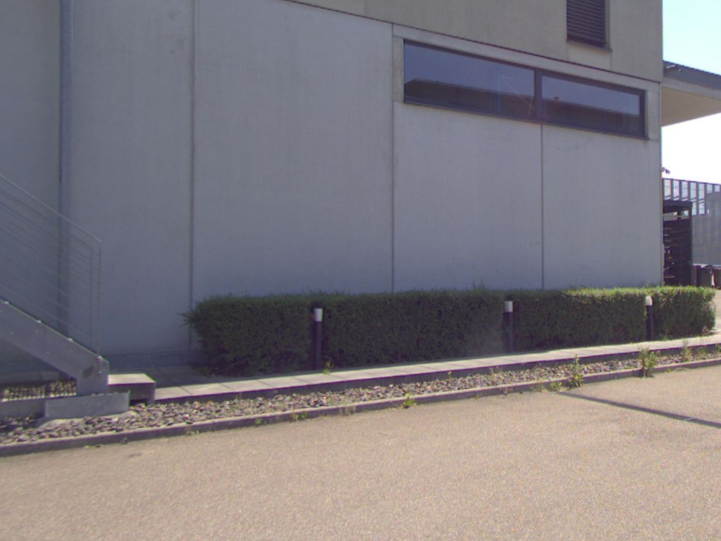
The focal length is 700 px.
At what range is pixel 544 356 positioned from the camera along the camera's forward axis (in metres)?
9.09

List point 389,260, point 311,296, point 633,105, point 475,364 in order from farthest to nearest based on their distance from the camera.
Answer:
point 633,105 > point 389,260 > point 311,296 > point 475,364

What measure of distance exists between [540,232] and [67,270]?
723cm

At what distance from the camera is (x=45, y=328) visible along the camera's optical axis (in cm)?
760

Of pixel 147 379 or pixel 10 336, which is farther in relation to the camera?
pixel 147 379

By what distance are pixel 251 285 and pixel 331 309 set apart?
4.43ft

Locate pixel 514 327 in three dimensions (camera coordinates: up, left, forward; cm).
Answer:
(-81, -230, 1016)

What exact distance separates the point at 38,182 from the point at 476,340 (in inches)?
225

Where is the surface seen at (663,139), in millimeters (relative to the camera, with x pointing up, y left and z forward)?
(2485, -5962, 12947)

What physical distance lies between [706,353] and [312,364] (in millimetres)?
5907

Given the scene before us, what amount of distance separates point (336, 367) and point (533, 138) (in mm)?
5522

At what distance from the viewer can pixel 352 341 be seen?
29.4ft

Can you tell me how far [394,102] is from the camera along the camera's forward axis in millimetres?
10560

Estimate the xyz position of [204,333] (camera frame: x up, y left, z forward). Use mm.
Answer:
(-719, 1822, 8837)

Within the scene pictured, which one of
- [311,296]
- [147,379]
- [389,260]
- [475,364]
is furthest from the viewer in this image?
[389,260]

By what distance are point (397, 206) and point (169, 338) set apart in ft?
12.0

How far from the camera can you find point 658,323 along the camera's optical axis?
11.4 m

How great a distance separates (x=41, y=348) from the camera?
21.9 ft

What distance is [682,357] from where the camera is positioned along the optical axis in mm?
9599

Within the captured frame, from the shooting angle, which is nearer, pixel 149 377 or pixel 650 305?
pixel 149 377

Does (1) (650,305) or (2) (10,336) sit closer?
(2) (10,336)

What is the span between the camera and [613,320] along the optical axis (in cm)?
1076

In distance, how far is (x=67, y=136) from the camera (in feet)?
25.8
